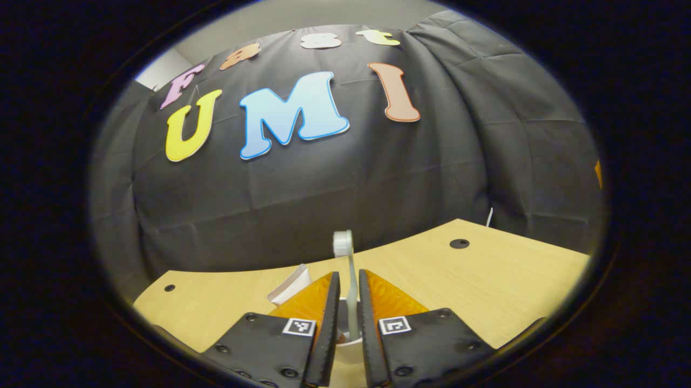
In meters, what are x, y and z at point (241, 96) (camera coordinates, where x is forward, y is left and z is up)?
(0.484, 0.428, 0.484)

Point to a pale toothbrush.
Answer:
[351, 269]

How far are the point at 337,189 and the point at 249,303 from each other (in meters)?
0.49

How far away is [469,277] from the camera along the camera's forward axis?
11.42 inches

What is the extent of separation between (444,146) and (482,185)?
1.033 ft

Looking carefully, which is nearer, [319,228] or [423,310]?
[423,310]

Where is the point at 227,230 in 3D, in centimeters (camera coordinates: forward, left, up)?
(52.1, 43.9, -12.4)

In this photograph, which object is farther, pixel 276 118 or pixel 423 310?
pixel 276 118

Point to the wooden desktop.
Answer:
(486, 280)

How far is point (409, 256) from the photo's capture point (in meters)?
0.46

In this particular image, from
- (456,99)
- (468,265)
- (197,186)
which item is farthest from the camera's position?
(456,99)

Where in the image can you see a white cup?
(348,344)

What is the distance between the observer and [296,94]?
516mm

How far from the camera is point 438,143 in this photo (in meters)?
0.61

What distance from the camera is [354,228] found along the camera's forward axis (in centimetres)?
59.0

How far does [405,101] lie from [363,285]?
75.5 centimetres

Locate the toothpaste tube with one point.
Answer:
[291, 282]

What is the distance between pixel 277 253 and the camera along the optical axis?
0.56 meters

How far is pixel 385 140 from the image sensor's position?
587mm

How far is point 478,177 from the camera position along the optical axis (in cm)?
65.4

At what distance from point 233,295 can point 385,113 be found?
0.89 meters
